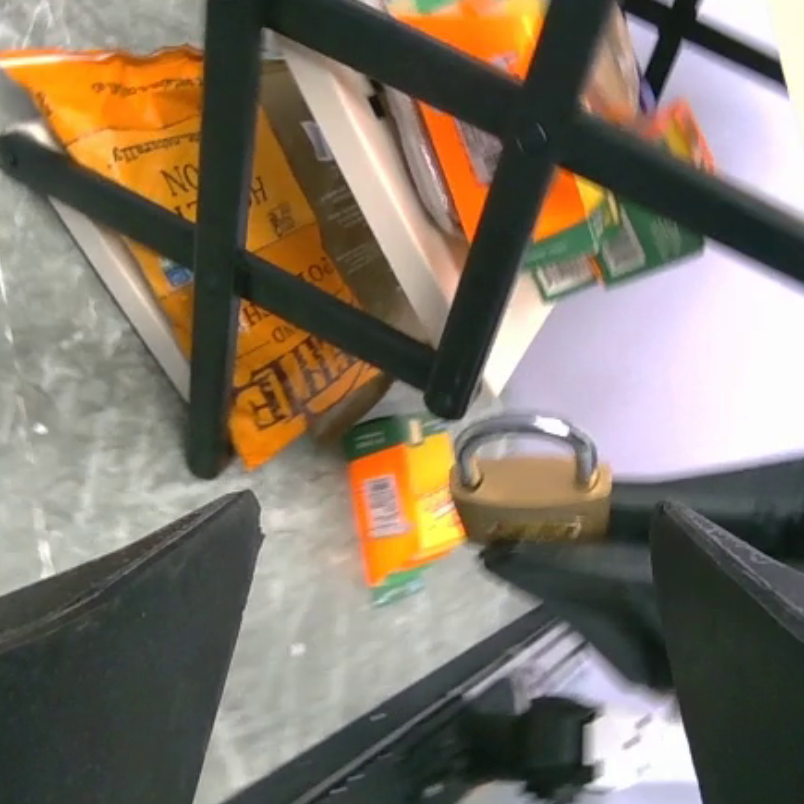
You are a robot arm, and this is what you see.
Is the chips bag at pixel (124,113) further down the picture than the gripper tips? No.
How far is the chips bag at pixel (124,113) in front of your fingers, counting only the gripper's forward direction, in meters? 0.345 m.
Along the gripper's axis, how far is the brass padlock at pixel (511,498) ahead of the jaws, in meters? 0.011 m.
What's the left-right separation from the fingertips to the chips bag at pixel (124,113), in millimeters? Left by 219 mm.
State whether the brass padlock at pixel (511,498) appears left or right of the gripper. Right.
